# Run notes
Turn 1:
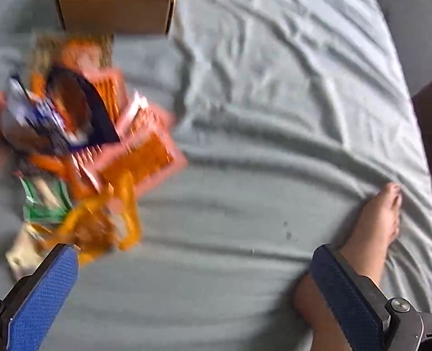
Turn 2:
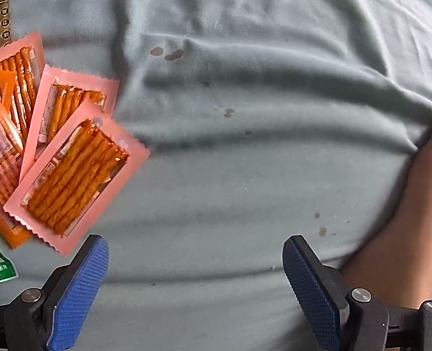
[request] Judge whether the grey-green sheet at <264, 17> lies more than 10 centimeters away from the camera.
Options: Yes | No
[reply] Yes
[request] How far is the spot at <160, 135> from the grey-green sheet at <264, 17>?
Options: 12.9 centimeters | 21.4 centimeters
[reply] 12.9 centimeters
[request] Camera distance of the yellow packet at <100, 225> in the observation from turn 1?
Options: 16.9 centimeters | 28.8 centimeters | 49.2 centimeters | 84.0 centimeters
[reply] 28.8 centimeters
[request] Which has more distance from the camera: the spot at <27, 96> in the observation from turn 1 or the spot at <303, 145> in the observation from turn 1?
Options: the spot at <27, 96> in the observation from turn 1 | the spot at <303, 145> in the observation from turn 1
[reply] the spot at <303, 145> in the observation from turn 1
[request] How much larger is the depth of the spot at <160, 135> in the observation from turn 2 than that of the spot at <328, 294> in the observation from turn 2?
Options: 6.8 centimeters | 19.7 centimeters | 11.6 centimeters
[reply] 11.6 centimeters
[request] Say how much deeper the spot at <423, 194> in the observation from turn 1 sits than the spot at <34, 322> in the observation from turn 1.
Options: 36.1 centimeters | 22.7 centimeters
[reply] 36.1 centimeters
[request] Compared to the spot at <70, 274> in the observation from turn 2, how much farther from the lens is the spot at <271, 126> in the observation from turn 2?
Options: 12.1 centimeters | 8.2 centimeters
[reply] 12.1 centimeters
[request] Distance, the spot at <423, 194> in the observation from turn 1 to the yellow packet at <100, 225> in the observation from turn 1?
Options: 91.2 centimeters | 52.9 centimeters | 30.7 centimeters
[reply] 52.9 centimeters
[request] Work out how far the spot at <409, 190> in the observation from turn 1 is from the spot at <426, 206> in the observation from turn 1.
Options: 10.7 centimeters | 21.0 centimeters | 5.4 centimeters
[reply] 5.4 centimeters
